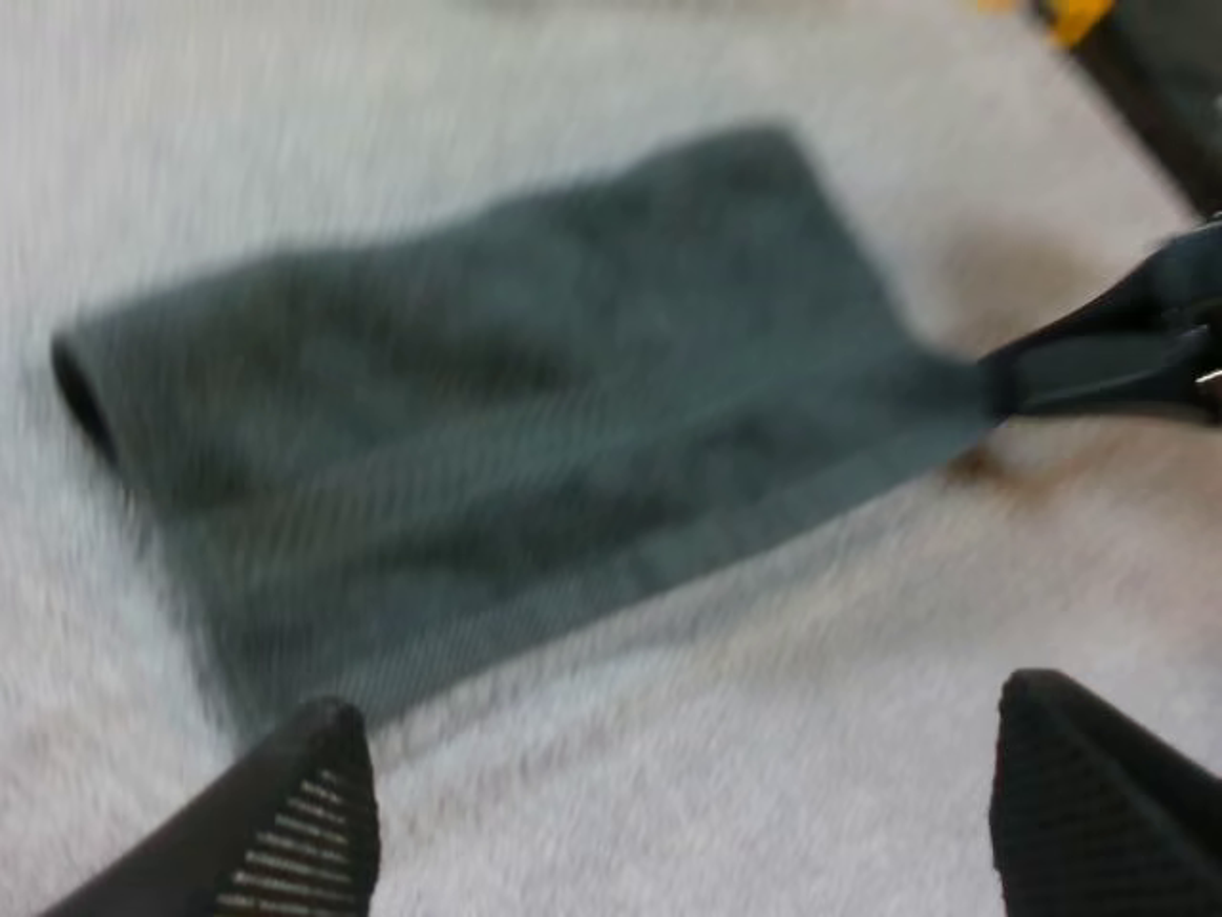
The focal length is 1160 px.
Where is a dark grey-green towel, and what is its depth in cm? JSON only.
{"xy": [413, 457], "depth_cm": 34.0}
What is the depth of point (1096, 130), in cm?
57.5
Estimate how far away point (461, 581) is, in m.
0.329
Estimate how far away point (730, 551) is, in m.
0.374
